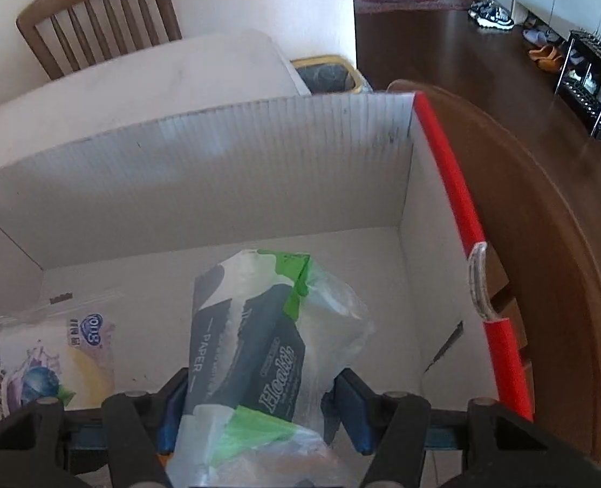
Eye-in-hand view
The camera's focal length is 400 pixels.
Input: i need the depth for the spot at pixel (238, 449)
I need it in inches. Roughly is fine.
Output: 3
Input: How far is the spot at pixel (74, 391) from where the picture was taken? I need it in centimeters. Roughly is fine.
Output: 13
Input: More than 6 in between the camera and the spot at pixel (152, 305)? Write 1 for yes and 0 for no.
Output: 1
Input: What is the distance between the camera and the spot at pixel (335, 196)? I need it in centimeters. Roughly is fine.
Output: 24
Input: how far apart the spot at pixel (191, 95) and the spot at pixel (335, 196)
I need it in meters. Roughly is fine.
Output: 0.23
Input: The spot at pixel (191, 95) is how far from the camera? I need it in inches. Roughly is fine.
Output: 15
